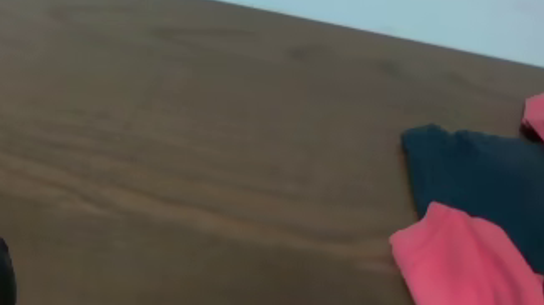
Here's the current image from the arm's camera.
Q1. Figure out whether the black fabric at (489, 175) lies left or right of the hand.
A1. right

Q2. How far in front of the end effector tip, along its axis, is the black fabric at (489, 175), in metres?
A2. 0.254m

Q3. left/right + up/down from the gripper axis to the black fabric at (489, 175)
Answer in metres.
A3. right 0.152m, down 0.150m

